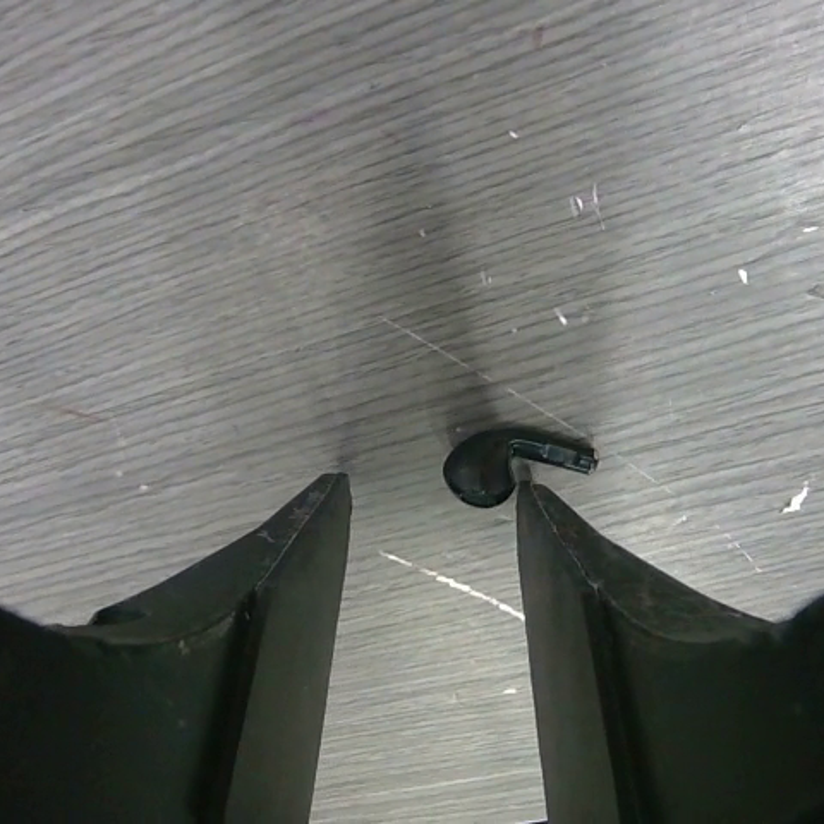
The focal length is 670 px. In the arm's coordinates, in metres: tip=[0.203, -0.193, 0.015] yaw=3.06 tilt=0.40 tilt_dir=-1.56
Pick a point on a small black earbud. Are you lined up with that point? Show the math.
Small black earbud: pixel (479, 476)
Going straight down, the gripper lands at: (430, 480)
Offset right in the picture ≈ 0.011 m
Offset up in the picture ≈ 0.004 m
Picture right, in the arm's axes = (cos(yaw), sin(yaw)) = (cos(3.06), sin(3.06)) = (-0.997, 0.082)
Picture up, in the arm's axes = (-sin(yaw), cos(yaw)) = (-0.082, -0.997)
Move = offset right × picture right + offset up × picture up = 0.011 × (-0.997, 0.082) + 0.004 × (-0.082, -0.997) = (-0.011, -0.003) m
Target = tip + move = (0.203, -0.193) + (-0.011, -0.003) = (0.192, -0.196) m
Distance to move = √((-0.011)² + (-0.003)²) = 0.011 m
Lined up (within 0.02 m)? 0.011 < 0.02, so yes
